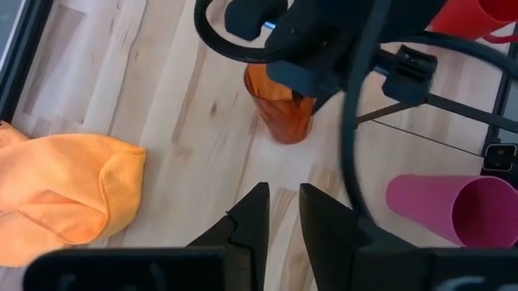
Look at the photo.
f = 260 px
- Using top-left origin pixel coordinates, which of the red mug @ (468, 19) or the cup @ (463, 206) has the maximum vertical coordinate?
A: the cup
B: the red mug
- A
- Which is nearer to bumping into the top border of the picture: the red mug @ (468, 19) or the cup @ (463, 206)?
A: the red mug
B: the cup
- A
- Judged from the camera's view, is the sentence 'the cup @ (463, 206) is not on the gripper's left' true or false?
A: false
B: true
- B
